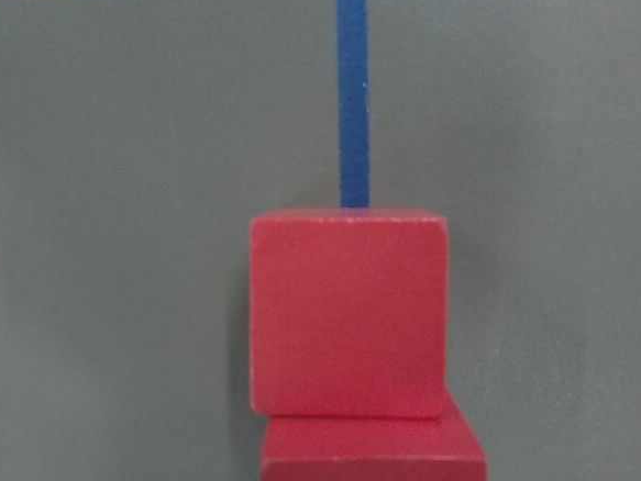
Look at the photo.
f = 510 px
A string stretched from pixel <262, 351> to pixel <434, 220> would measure 2.1 in.
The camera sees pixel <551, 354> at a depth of 6.9 in.
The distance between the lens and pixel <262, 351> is 5.0 in.
